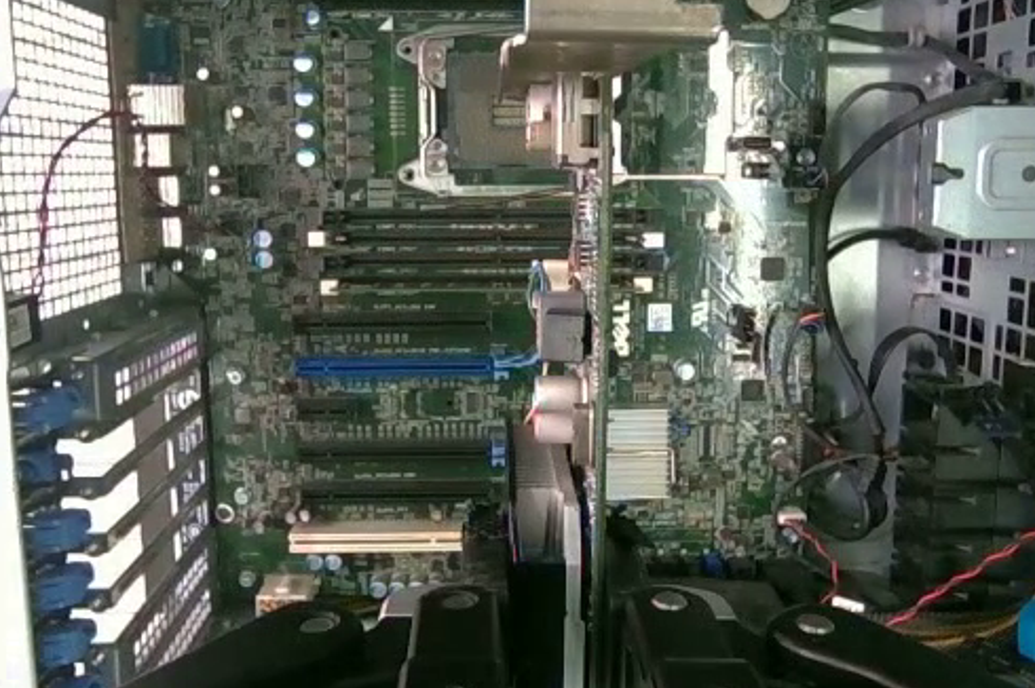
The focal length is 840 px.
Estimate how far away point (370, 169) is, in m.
0.373
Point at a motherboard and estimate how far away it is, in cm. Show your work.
Location: (379, 273)
Edges: (178, 254), (805, 254)
Size in the image = 805 − 178 = 627 px
Real size ≈ 28.6 cm
Depth = focal length × real size ÷ size in the image = 840 × 28.6 ÷ 627 = 38.3 cm
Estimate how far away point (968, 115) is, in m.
0.296
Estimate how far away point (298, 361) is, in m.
0.383
